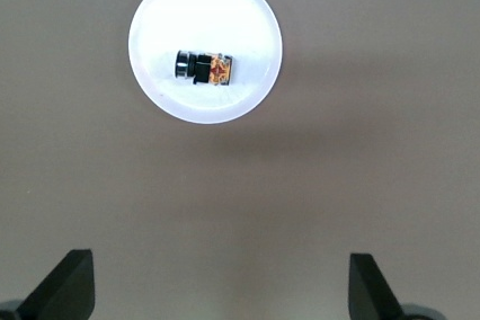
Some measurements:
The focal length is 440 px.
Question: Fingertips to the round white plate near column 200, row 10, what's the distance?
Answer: About 41.0 centimetres from the round white plate near column 200, row 10.

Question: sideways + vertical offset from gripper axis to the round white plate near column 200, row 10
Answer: In the gripper's frame, pointing the fingers straight at the round white plate near column 200, row 10 calls for a shift of 5.1 centimetres left and 13.1 centimetres up.

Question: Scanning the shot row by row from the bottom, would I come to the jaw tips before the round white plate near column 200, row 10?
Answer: Yes.

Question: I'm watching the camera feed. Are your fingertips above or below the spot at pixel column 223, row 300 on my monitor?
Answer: The fingertips appear above the spot at pixel column 223, row 300 in the image.

